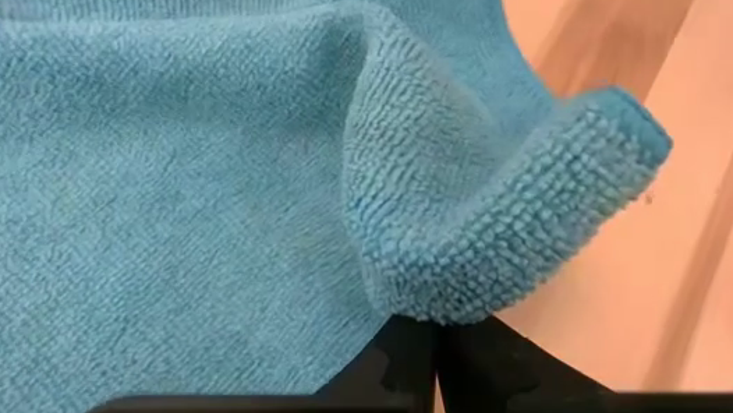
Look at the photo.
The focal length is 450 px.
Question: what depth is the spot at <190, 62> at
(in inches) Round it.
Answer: around 5 inches

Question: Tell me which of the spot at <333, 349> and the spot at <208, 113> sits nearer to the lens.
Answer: the spot at <333, 349>

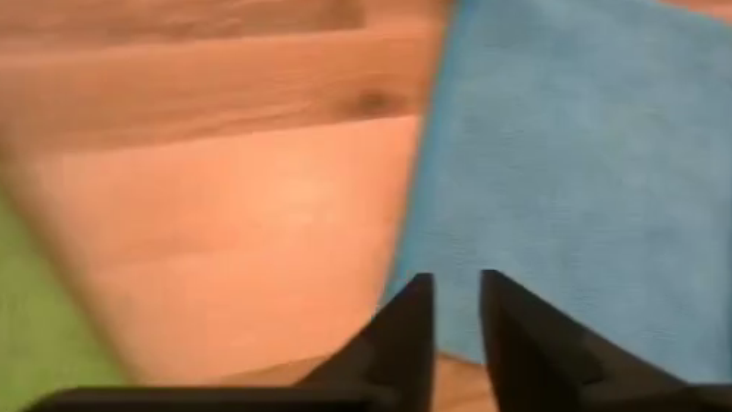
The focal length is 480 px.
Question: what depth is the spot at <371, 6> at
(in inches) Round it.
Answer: around 8 inches

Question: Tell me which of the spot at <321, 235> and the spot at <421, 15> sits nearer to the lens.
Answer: the spot at <321, 235>

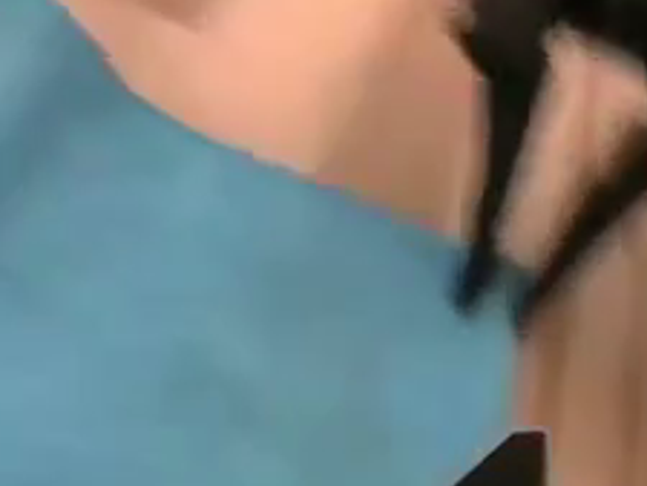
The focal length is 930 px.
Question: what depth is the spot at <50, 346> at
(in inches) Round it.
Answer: around 9 inches

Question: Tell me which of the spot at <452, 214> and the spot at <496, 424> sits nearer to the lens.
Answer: the spot at <496, 424>

